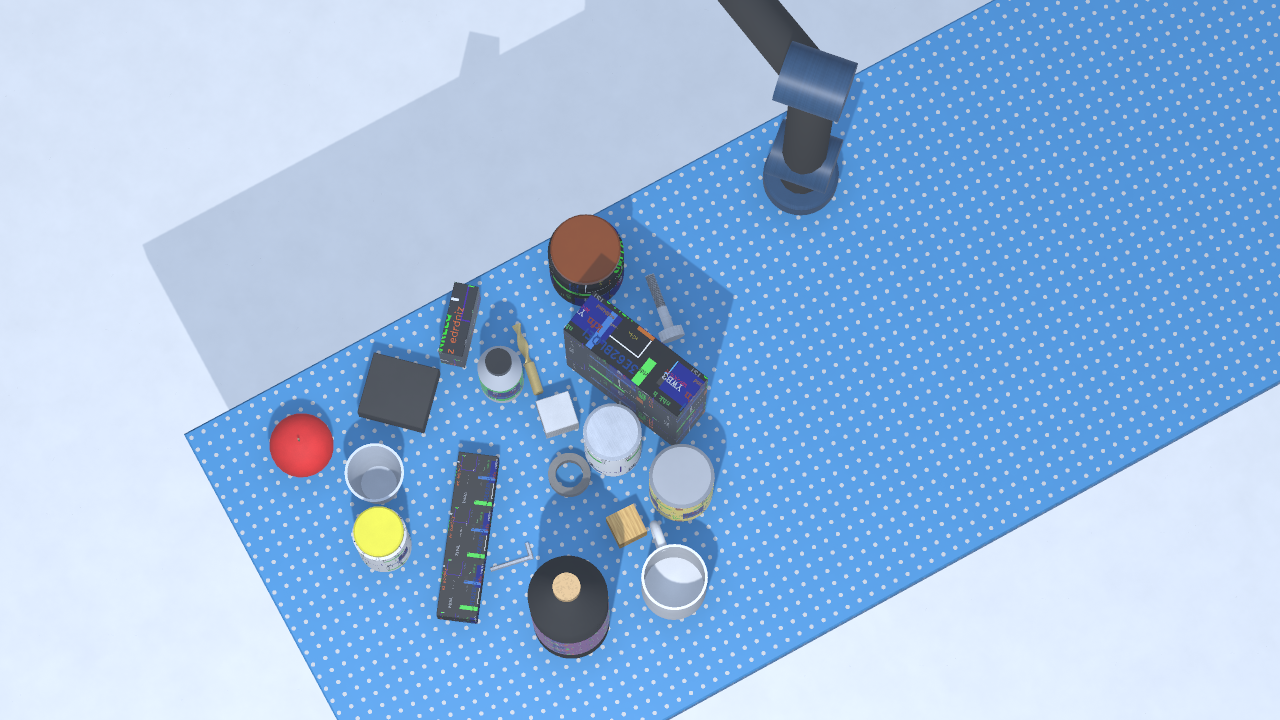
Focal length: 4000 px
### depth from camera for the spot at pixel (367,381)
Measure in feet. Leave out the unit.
15.1

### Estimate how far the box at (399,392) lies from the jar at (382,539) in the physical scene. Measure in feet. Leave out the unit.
0.7

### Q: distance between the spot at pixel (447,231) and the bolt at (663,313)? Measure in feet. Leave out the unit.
2.7

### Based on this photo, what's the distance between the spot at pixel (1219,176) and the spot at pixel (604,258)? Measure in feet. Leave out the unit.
2.4

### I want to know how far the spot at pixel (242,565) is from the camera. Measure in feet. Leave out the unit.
17.5

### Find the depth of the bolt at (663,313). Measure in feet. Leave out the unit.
15.2

